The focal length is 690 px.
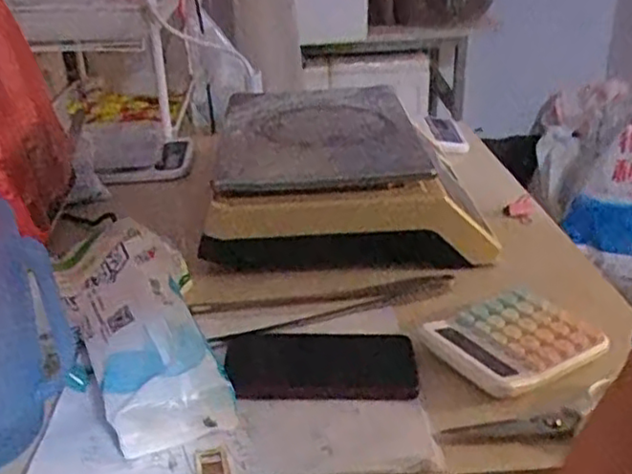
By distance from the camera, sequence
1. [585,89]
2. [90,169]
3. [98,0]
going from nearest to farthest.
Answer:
[90,169]
[98,0]
[585,89]

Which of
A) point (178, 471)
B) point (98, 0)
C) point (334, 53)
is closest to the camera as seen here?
point (178, 471)

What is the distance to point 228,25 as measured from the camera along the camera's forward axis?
73.11 inches

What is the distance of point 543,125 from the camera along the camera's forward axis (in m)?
2.69

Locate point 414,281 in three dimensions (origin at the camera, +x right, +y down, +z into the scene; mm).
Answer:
(103, 47, 727)

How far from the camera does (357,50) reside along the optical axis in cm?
214.4

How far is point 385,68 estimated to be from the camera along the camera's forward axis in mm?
2174

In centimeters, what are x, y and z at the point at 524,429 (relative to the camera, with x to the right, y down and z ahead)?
(15.8, 14.7, 53.0)

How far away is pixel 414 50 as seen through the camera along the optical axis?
7.380ft

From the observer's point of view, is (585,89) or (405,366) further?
(585,89)

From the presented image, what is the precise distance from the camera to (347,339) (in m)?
0.64

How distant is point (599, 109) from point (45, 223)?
89.42 inches

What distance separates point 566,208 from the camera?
2.47 metres

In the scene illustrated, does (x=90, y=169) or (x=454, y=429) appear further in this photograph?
(x=90, y=169)

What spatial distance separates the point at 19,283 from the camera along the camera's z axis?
1.568 ft

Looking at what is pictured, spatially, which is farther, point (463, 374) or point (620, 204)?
point (620, 204)

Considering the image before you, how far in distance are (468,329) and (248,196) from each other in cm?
26.3

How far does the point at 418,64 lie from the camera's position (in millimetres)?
2274

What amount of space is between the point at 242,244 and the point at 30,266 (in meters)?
0.29

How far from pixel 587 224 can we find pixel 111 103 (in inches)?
64.65

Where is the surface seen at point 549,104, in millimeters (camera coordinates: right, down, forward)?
(910, -517, 2725)

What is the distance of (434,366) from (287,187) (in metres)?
0.25

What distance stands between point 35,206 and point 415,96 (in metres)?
1.70
